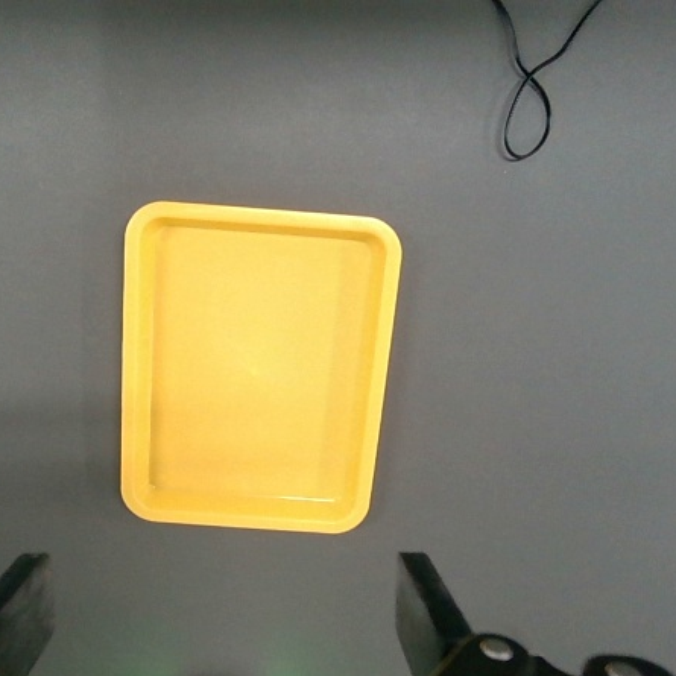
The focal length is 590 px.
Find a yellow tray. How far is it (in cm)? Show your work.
Pixel: (259, 310)
Edge pixels: (243, 526), (266, 210)
Span in pixels = sqrt((266 - 243)^2 + (526 - 210)^2) = 317 px
True span ≈ 33.4 cm
Depth = focal length * true span / span in pixels = 590 * 33.4 / 317 = 62.2 cm
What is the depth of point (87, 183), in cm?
58.0
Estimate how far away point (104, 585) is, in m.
0.689
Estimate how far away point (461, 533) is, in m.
0.669
